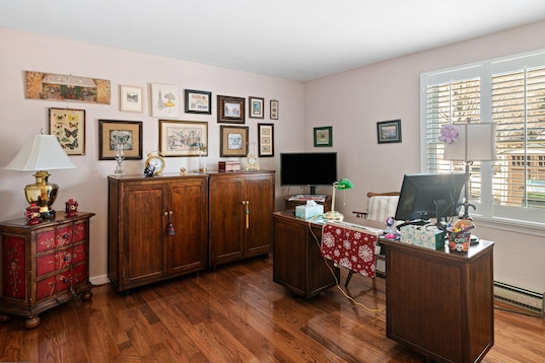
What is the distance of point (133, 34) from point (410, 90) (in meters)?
3.11

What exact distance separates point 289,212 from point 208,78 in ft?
7.24

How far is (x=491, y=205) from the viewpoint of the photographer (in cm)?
308

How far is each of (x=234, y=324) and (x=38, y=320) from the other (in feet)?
5.28

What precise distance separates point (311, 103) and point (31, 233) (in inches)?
155

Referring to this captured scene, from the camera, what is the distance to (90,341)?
2539 mm

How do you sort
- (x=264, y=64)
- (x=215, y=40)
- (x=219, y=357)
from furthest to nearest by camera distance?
(x=264, y=64) > (x=215, y=40) > (x=219, y=357)

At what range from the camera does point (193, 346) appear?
244cm

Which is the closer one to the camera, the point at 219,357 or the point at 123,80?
the point at 219,357

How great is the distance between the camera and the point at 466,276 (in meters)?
1.87

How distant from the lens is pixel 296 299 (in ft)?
10.2

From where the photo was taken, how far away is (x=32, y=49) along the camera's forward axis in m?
3.13

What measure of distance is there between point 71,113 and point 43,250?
1407 mm

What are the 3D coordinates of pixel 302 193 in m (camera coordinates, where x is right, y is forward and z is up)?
(0.49, 5.04, -0.18)

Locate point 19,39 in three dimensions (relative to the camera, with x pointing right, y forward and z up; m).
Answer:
(-2.39, 3.06, 1.36)

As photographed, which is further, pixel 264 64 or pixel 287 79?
pixel 287 79

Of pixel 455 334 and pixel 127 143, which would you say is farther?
pixel 127 143

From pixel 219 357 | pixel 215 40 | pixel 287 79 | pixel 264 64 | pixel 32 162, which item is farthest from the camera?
pixel 287 79

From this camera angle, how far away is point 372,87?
4.12m

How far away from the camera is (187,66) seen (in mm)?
4066

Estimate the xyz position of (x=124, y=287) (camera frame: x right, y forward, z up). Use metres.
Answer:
(-1.47, 3.29, -1.05)

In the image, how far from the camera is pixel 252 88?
4663 millimetres

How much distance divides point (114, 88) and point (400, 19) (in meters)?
3.05
